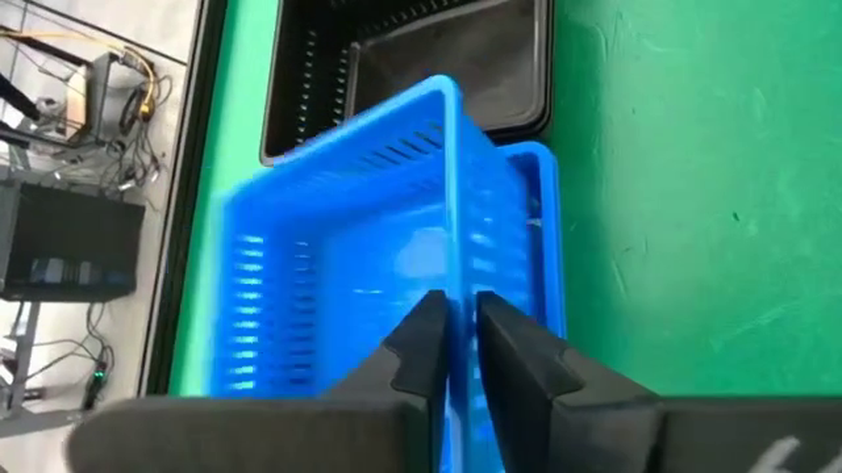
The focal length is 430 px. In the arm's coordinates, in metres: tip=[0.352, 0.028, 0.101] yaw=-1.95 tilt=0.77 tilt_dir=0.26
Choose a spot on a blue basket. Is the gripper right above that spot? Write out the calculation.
Blue basket: at (401, 210)
Where the gripper would land: (560, 329)
Gap right in the image ~ -0.053 m
Gap up in the image ~ 0.051 m
Image right, in the arm's axes = (cos(yaw), sin(yaw)) = (cos(-1.95), sin(-1.95)) = (-0.370, -0.929)
Image up, in the arm's axes = (-sin(yaw), cos(yaw)) = (0.929, -0.370)
Move = gap right * image right + gap up * image up = -0.053 * (-0.370, -0.929) + 0.051 * (0.929, -0.370) = (0.067, 0.030) m
New position = tip + move = (0.352, 0.028) + (0.067, 0.030) = (0.419, 0.058) m
Distance to move = sqrt(0.067**2 + 0.030**2) = 0.073 m
Lined up (within 0.02 m)? 0.073 >= 0.02, so no
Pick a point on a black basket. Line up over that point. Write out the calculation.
Black basket: at (361, 47)
Where the gripper would land: (560, 329)
Gap right in the image ~ -0.109 m
Gap up in the image ~ 0.181 m
Image right, in the arm's axes = (cos(yaw), sin(yaw)) = (cos(-1.95), sin(-1.95)) = (-0.370, -0.929)
Image up, in the arm's axes = (-sin(yaw), cos(yaw)) = (0.929, -0.370)
Move = gap right * image right + gap up * image up = -0.109 * (-0.370, -0.929) + 0.181 * (0.929, -0.370) = (0.208, 0.034) m
New position = tip + move = (0.352, 0.028) + (0.208, 0.034) = (0.560, 0.062) m
Distance to move = sqrt(0.208**2 + 0.034**2) = 0.211 m
Lined up before the move (within 0.02 m)? 0.211 >= 0.02, so no
